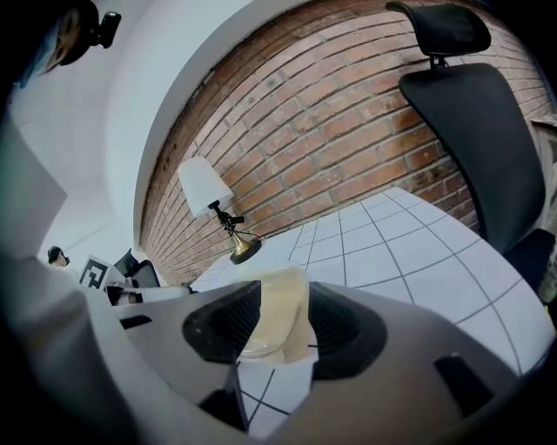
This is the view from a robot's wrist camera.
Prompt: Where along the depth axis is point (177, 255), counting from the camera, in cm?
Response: approx. 99.6 cm

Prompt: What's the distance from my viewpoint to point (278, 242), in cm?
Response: approx. 41.4 cm

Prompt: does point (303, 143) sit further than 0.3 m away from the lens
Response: yes

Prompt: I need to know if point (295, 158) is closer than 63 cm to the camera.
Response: yes

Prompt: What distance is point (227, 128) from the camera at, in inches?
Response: approx. 15.9 in

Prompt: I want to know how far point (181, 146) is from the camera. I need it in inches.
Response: approx. 19.8 in

